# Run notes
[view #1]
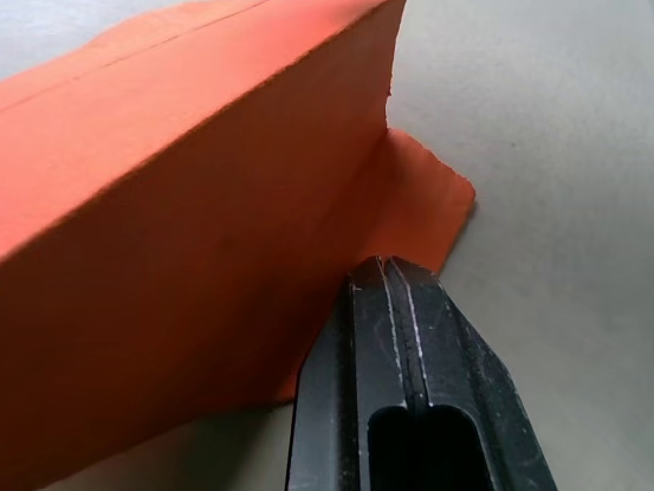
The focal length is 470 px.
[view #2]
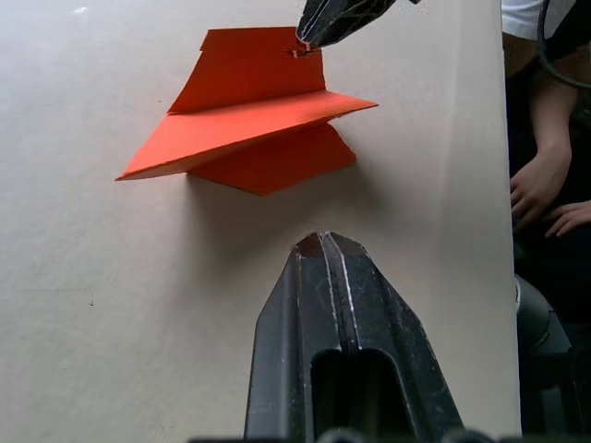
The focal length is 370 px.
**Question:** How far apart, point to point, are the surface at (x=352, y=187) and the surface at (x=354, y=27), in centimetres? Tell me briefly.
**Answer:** Looks like 8.1 cm.

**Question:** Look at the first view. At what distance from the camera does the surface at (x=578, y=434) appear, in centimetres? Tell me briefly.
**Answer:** About 8.5 cm.

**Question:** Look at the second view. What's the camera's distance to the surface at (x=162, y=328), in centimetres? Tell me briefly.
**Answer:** It's 13.5 cm away.

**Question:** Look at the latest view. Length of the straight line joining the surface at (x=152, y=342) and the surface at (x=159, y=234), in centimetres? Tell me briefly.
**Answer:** They're about 4.6 cm apart.

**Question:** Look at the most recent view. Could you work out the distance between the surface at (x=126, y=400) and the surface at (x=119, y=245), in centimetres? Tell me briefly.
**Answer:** Close to 5.9 cm.

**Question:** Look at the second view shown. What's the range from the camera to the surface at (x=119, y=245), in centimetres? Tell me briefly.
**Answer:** Around 14.7 cm.

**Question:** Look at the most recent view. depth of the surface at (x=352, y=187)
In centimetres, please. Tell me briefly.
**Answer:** The surface at (x=352, y=187) sits about 20.5 cm away.

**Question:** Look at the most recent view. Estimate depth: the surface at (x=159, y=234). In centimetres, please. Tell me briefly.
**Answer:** Somewhere near 15.5 cm.

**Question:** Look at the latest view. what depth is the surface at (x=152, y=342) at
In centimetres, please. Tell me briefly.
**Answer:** 13.1 cm from the camera.

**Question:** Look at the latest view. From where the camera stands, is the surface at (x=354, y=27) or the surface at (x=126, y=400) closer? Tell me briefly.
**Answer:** Should be the surface at (x=126, y=400).

